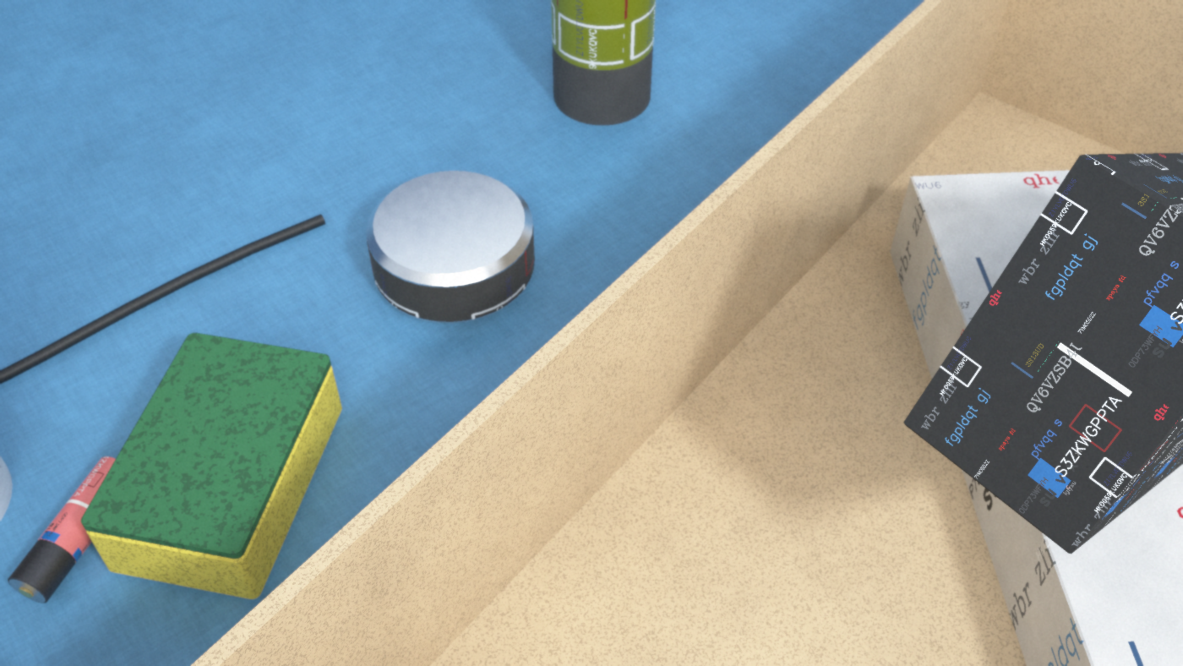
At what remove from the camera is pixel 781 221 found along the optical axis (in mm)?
551

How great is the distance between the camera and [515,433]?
0.433 meters

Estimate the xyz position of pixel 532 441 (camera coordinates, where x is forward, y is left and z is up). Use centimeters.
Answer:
(44.8, 2.2, -4.1)

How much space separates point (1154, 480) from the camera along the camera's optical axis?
0.404 m

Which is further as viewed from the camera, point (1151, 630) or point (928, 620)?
point (928, 620)

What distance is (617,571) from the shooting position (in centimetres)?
50.2

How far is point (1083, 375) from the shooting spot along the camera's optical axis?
0.344 m

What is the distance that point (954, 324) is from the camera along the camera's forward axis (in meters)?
0.538

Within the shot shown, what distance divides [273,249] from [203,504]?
19.3 cm

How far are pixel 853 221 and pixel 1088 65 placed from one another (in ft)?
0.554

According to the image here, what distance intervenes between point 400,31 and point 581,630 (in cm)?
44.5

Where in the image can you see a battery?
(59, 543)

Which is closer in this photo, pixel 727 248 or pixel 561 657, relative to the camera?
pixel 561 657

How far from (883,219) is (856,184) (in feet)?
0.139

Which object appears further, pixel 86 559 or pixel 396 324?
pixel 396 324

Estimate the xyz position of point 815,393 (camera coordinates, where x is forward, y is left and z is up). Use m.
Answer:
(0.567, -0.108, -0.029)

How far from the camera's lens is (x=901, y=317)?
60.0 cm

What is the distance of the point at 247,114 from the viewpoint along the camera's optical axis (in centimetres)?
71.2
